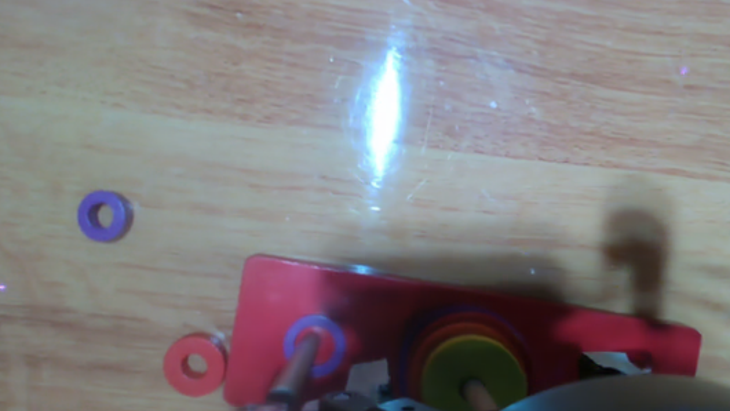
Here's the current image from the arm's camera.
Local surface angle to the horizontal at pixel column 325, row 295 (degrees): 2
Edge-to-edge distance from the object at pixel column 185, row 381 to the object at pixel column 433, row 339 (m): 0.07
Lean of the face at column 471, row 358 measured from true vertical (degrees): 86
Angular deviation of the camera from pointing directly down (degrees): 1
